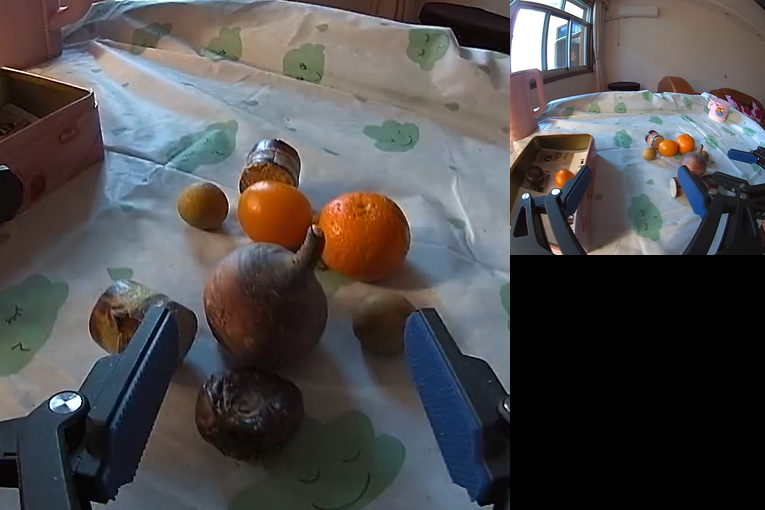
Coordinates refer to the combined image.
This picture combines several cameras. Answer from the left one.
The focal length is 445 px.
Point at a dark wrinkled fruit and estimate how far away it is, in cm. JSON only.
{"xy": [249, 414], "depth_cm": 13.2}
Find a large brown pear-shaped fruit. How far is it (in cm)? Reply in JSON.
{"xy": [267, 305], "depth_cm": 15.1}
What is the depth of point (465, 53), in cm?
40.1
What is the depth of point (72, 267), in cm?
20.4
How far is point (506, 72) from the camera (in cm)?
38.4
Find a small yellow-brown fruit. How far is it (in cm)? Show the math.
Position in the image: (203, 206)
Opposite edges: (179, 196), (227, 215)
Size in pixels = sqrt((227 - 179)**2 + (215 - 196)**2) = 52 px
Actual size ~ 2.8 cm
Depth = focal length * actual size / size in pixels = 445 * 2.8 / 52 = 24.0 cm
